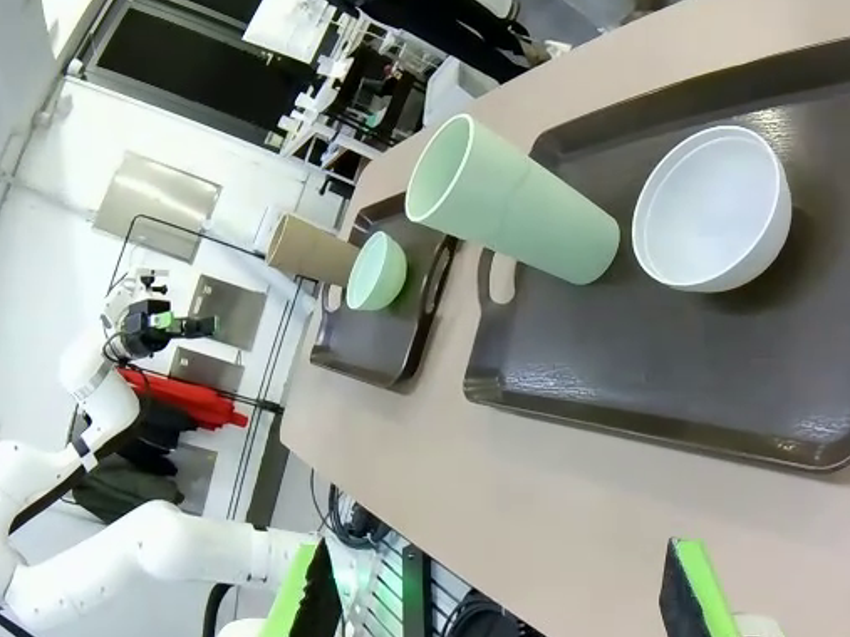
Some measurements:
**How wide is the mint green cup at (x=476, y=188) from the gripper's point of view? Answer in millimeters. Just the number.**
73

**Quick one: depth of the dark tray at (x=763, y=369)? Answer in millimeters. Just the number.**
347

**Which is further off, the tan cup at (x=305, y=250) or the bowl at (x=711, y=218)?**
tan cup

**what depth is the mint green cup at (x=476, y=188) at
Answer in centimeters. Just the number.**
39.9

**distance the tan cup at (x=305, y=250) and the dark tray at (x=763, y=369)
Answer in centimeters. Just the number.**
70.2

